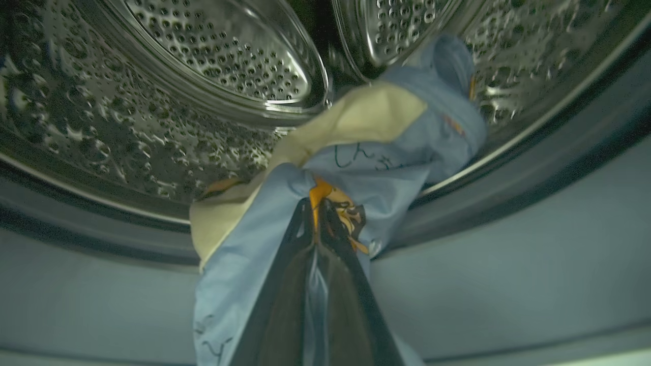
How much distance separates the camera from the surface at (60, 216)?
Approx. 133 millimetres.
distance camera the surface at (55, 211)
Approx. 132 millimetres.
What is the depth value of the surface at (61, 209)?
Approx. 134 millimetres.
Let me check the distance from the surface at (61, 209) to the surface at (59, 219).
Approx. 6 millimetres.
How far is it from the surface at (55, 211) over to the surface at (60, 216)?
Approx. 4 millimetres.
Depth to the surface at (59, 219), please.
Approx. 132 millimetres.
